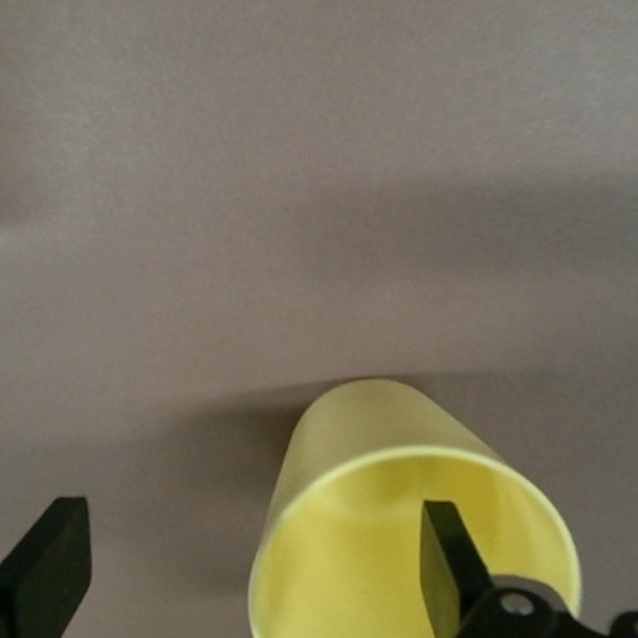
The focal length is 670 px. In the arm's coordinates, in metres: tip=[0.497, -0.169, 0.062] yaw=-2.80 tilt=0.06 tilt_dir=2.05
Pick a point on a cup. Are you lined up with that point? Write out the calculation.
Cup: at (342, 628)
Spot straight below the gripper: (253, 548)
Gap right in the image ≈ 0.023 m
Gap up in the image ≈ -0.031 m
Image right, in the arm's axes = (cos(yaw), sin(yaw)) = (cos(-2.80), sin(-2.80)) = (-0.942, -0.335)
Image up, in the arm's axes = (-sin(yaw), cos(yaw)) = (0.335, -0.942)
Move = gap right · image right + gap up · image up = 0.023 · (-0.942, -0.335) + (-0.031) · (0.335, -0.942) = (-0.032, 0.021) m
Target = tip + move = (0.497, -0.169) + (-0.032, 0.021) = (0.465, -0.148) m
Distance to move = √((-0.032)² + 0.021²) = 0.038 m
Lined up (within 0.02 m)? 0.038 ≥ 0.02, so no
